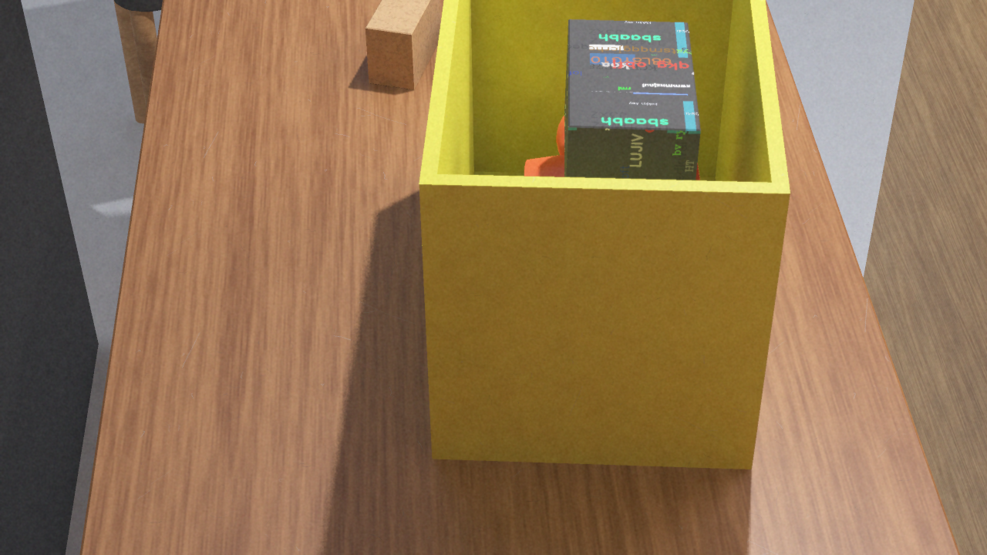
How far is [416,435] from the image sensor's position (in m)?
1.073

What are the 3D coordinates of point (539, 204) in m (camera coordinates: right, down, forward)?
(0.025, -0.040, 0.918)

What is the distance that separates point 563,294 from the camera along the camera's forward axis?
0.960 m

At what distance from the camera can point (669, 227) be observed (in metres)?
0.924

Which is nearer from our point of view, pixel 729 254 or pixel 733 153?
pixel 729 254

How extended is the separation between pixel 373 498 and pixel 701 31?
0.406 meters

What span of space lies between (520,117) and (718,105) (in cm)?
14.5

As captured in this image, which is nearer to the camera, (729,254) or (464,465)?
(729,254)

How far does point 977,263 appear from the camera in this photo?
1.785 metres

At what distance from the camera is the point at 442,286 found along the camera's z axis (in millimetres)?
961

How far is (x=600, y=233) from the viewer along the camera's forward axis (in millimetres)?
929

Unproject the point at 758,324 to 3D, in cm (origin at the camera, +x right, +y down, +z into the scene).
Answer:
(15.2, 2.7, 96.8)

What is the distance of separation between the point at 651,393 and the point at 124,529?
32.8 centimetres

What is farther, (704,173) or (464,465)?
(704,173)

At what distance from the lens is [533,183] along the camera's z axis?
91.2 centimetres

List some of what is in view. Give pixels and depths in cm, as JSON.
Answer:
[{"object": "box", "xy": [630, 101], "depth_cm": 98.0}]

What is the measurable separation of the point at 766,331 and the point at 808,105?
1713 millimetres

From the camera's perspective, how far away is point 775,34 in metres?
1.415
